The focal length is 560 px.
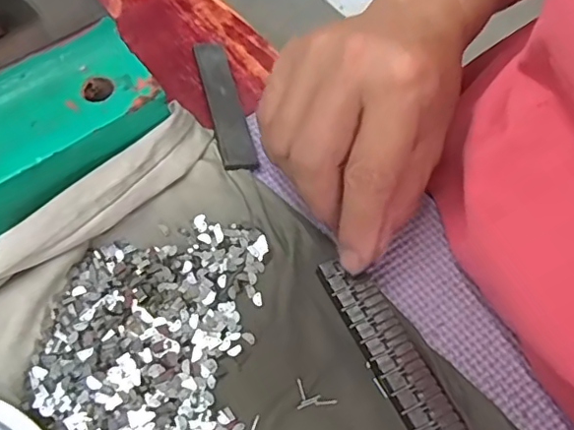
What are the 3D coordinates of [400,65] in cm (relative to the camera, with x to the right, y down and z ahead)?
(4.2, -5.7, 22.1)

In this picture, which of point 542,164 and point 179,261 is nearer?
point 542,164

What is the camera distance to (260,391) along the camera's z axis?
0.236 metres

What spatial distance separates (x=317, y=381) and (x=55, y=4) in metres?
0.209

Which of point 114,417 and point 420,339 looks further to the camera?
point 420,339

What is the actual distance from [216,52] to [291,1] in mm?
1143

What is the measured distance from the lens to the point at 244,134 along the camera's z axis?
296 mm

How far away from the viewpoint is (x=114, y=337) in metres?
0.233

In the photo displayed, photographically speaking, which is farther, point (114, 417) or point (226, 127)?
point (226, 127)

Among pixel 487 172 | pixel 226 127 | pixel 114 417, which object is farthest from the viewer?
pixel 226 127

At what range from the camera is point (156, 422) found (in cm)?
22.2

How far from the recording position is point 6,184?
9.11 inches

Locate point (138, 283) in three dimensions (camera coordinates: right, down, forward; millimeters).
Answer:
(-67, 31, 249)

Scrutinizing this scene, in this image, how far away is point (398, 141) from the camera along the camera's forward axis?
22.4 centimetres

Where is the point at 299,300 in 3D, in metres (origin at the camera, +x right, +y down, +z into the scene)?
(0.005, 0.039, 0.257)

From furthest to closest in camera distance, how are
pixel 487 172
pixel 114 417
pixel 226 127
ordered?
pixel 226 127, pixel 487 172, pixel 114 417

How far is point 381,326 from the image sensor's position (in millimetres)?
246

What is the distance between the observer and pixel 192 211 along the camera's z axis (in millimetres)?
273

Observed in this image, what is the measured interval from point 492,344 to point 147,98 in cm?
19.0

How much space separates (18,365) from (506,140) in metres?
0.225

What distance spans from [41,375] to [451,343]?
179 millimetres

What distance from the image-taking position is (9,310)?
23.0 centimetres

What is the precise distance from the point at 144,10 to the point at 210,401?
25.5 cm
